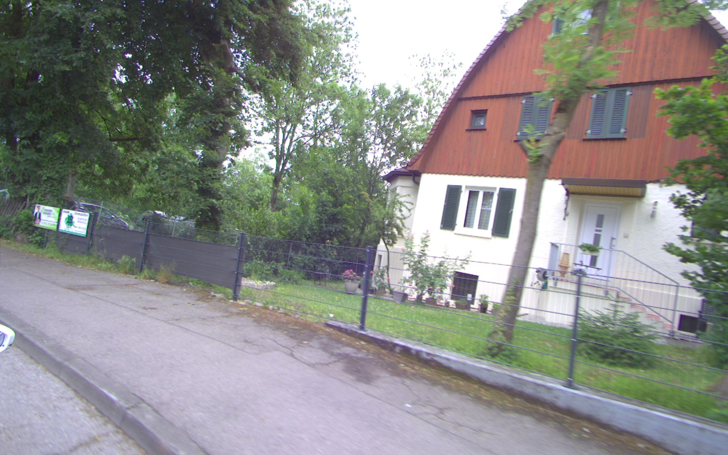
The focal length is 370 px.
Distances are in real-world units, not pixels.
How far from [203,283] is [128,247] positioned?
1730mm

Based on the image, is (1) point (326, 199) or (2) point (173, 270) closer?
(2) point (173, 270)

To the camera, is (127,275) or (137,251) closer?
(127,275)

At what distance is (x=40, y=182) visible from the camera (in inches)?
356

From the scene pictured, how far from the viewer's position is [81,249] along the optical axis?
8.07 meters

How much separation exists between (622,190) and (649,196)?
69 cm

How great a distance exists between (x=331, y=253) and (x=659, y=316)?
11.4 meters

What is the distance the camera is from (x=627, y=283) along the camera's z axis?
965 centimetres

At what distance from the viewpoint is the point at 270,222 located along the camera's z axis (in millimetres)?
16630

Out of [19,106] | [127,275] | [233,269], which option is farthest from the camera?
[19,106]

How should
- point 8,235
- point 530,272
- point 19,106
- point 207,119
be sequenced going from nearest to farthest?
point 530,272 → point 207,119 → point 8,235 → point 19,106

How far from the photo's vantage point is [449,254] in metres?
10.1

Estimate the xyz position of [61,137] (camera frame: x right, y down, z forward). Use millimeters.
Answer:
(-7121, -2259, 8765)

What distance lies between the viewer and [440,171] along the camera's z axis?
12991 millimetres

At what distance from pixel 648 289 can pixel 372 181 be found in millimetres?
12189

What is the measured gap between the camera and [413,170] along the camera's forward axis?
44.8ft

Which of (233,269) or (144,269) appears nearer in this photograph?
(233,269)

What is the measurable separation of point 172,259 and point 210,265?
1028 mm

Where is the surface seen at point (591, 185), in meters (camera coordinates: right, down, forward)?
(6.25, -1.39, 10.36)

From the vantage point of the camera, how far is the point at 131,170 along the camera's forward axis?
12.5m

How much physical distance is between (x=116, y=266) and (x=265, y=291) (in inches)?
121

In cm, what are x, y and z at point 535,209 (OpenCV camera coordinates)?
(198, -31, 435)

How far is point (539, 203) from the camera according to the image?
4352mm
